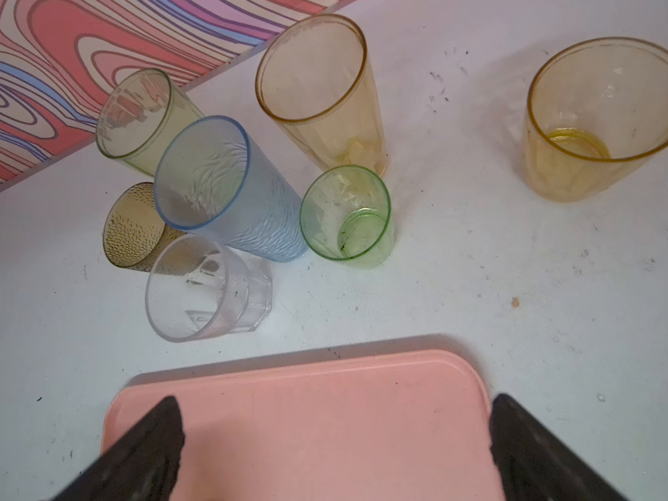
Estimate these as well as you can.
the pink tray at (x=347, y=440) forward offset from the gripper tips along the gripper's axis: 10.9 cm
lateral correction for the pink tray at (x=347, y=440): Right
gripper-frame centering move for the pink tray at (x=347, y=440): Right: 1.7 cm, down: 18.7 cm
